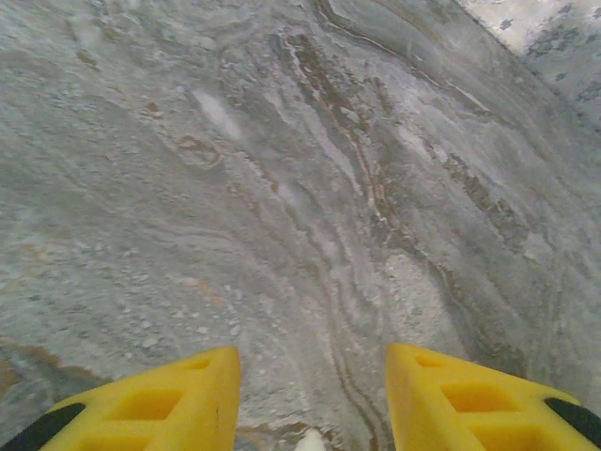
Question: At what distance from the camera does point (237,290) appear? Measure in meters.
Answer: ~0.18 m

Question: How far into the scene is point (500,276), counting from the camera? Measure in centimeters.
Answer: ~31 cm

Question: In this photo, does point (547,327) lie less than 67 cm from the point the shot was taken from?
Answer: yes

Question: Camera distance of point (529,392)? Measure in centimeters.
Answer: ~6 cm

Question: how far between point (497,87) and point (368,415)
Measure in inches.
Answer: ~14 in

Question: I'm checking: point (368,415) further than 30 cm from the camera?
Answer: no

